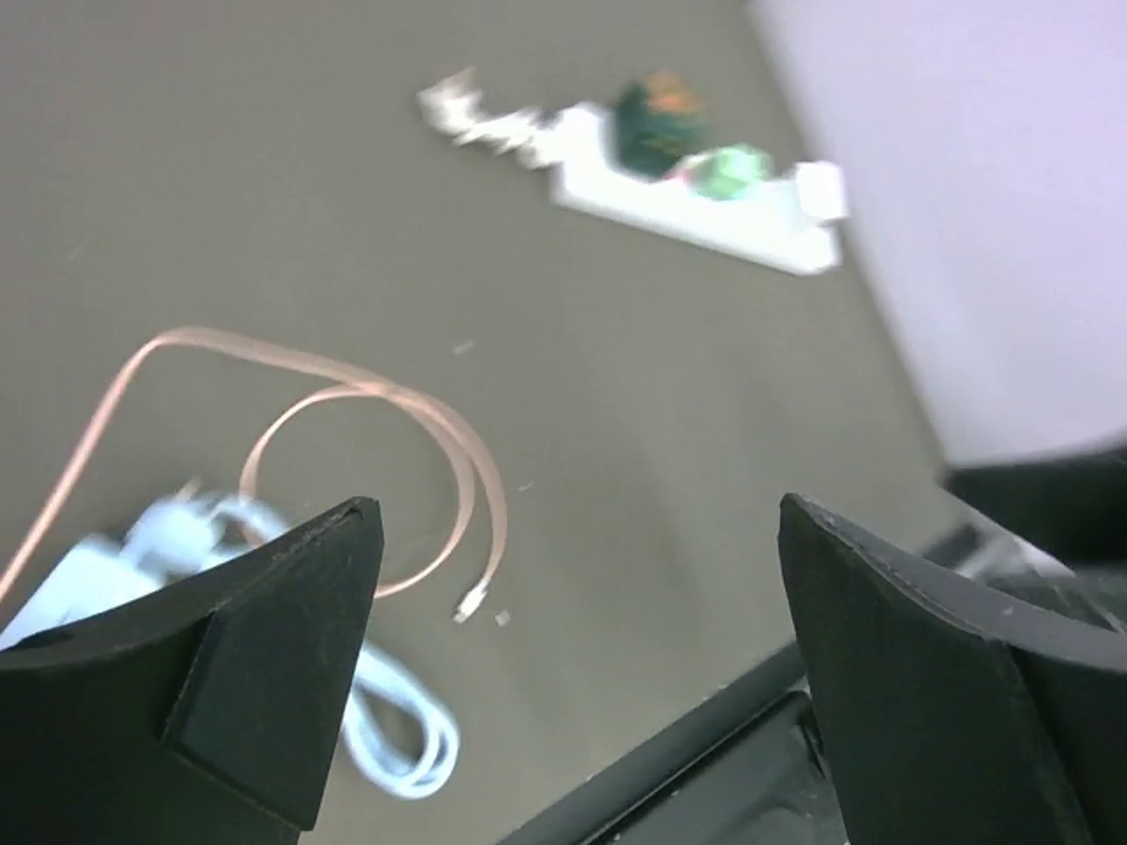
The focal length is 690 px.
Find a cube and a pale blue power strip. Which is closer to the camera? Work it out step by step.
Cube: pixel (659, 115), depth ≈ 53.0 cm
Pale blue power strip: pixel (173, 541), depth ≈ 32.7 cm
Depths: 32.7 < 53.0
Closer to the camera: pale blue power strip
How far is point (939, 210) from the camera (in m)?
0.73
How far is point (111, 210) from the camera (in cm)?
39.2
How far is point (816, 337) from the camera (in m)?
0.69
